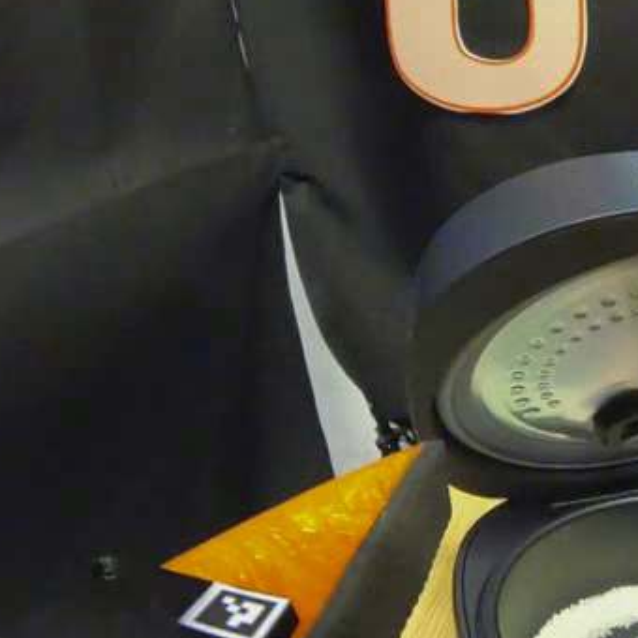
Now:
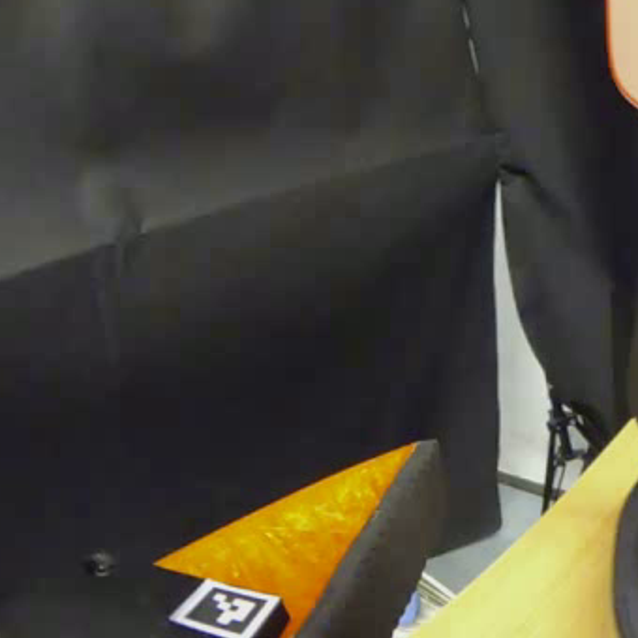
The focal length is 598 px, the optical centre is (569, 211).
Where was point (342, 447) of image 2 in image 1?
[159, 509]
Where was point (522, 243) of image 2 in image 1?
[314, 255]
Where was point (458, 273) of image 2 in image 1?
[249, 300]
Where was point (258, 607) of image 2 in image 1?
on the gripper
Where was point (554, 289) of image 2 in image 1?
[354, 304]
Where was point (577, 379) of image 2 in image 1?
[391, 400]
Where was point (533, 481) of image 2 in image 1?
hidden
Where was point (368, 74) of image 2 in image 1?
[127, 81]
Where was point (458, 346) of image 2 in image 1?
[264, 372]
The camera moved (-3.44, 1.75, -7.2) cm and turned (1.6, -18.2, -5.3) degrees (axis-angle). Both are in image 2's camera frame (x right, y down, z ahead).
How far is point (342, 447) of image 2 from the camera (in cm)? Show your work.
In image 1: (159, 509)
Lens distortion: too large to triangulate
Estimated depth ≈ 78.6 cm
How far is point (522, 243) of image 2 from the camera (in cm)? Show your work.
In image 1: (314, 255)
Lens distortion: too large to triangulate
Estimated depth ≈ 111.0 cm
